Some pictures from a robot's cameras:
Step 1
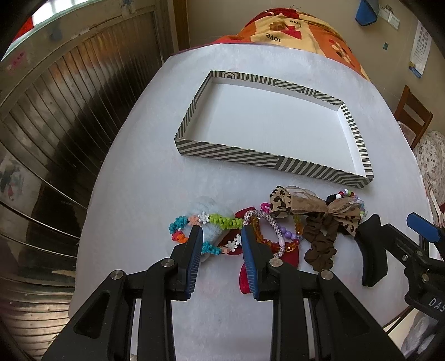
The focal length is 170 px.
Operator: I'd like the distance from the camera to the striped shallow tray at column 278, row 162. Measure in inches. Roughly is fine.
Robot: about 9 in
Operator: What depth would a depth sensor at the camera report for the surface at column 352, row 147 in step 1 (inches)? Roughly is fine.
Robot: about 11 in
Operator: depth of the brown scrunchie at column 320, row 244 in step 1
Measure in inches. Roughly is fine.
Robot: about 7 in
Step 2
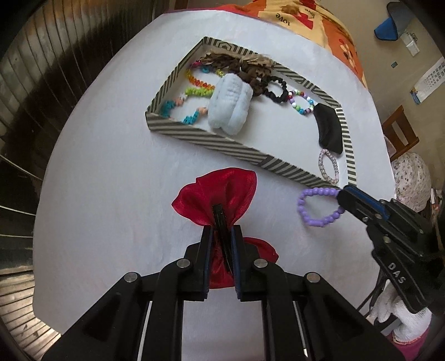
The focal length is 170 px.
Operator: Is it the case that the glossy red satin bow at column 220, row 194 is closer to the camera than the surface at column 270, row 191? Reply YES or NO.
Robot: YES
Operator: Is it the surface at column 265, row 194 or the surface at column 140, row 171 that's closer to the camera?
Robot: the surface at column 140, row 171
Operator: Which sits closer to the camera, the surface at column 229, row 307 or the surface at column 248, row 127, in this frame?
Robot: the surface at column 229, row 307
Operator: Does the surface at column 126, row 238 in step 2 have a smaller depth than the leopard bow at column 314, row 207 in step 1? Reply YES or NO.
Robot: YES
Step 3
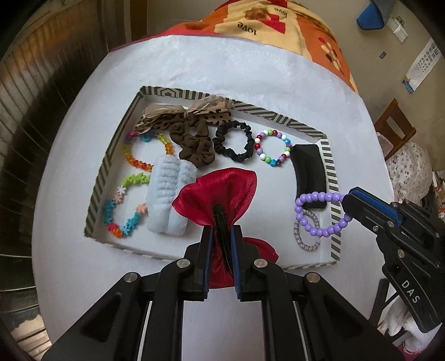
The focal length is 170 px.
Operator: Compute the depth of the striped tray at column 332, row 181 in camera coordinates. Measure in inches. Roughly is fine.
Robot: about 9 in
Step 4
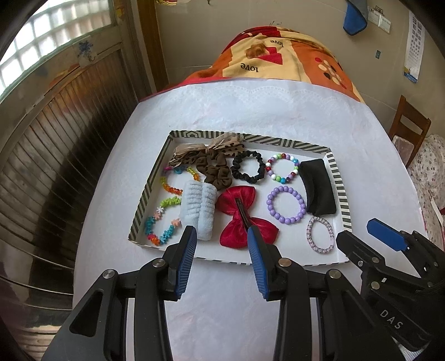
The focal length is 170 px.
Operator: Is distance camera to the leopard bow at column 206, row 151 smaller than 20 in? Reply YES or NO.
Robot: YES
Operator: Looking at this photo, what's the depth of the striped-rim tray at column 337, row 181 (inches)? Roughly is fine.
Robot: about 10 in
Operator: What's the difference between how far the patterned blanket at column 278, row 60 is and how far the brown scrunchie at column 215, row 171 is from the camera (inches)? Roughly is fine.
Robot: about 5 in
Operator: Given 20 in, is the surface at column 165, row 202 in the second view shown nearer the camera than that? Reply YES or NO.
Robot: YES
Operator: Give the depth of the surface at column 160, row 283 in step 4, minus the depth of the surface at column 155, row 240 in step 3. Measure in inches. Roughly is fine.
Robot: -5 in
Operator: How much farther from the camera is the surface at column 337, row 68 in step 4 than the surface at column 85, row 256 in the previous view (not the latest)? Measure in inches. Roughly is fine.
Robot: 11 in
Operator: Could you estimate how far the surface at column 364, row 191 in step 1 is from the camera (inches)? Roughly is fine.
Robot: about 9 in
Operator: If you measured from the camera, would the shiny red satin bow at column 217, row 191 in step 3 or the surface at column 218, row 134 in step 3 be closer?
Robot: the shiny red satin bow at column 217, row 191 in step 3
